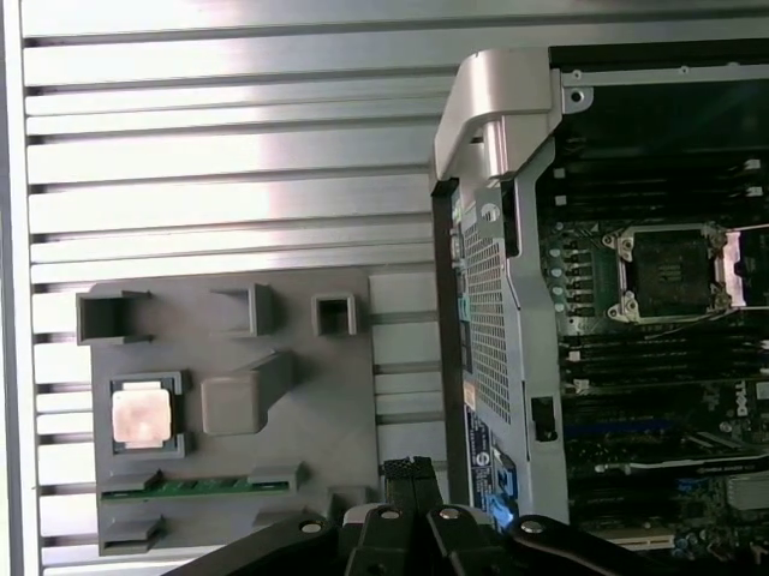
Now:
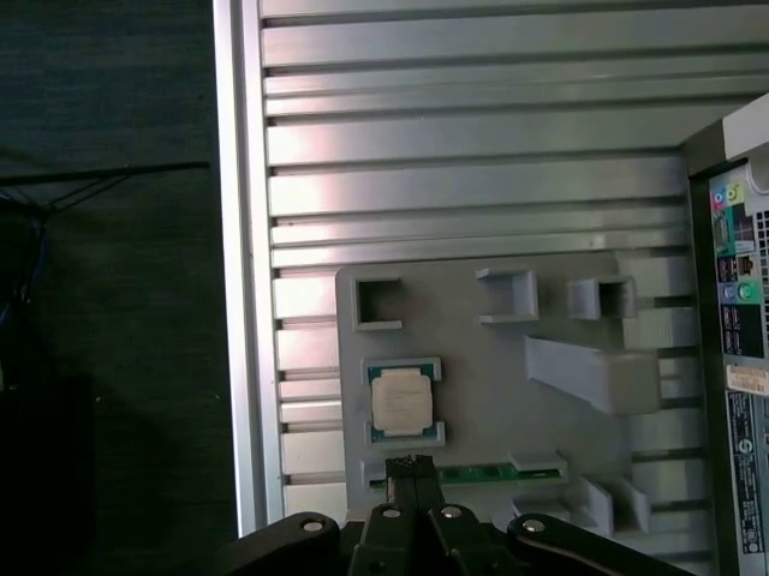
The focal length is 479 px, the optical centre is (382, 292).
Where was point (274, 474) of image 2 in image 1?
[29, 485]
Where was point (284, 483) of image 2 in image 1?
[40, 493]
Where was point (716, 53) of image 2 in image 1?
hidden
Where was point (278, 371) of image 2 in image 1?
[36, 384]
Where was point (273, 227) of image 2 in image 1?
[34, 243]
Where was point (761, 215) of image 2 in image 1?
[466, 233]
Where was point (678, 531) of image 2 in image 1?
hidden
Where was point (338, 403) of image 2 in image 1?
[91, 416]
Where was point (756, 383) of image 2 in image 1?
[471, 398]
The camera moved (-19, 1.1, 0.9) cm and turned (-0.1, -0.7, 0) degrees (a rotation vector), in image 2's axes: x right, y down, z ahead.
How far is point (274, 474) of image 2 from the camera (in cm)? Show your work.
Match in image 1: (29, 485)
Lens distortion: small
Corrected for the turn = (29, 485) rotated by (0.1, 0.7, 0) degrees = (38, 482)
Disparity in x = 38 − 274 = -236 px
Pixels from centre = 38 − 382 = -344 px
Depth = (focal length × move right − pixels from centre × move ahead) / disparity = (479 × (-19) − (-344) × 0.9) / (-236) = (-9101 − (-309.6)) / (-236) = -8791.4 / (-236) = 37.3 cm
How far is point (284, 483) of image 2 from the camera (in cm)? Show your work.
Match in image 1: (40, 493)
Lens distortion: small
Corrected for the turn = (40, 493) rotated by (0.1, 0.7, 0) degrees = (49, 490)
Disparity in x = 49 − 284 = -235 px
Pixels from centre = 49 − 382 = -333 px
Depth = (focal length × move right − pixels from centre × move ahead) / disparity = (479 × (-19) − (-333) × 0.9) / (-235) = (-9101 − (-299.7)) / (-235) = -8801.3 / (-235) = 37.5 cm
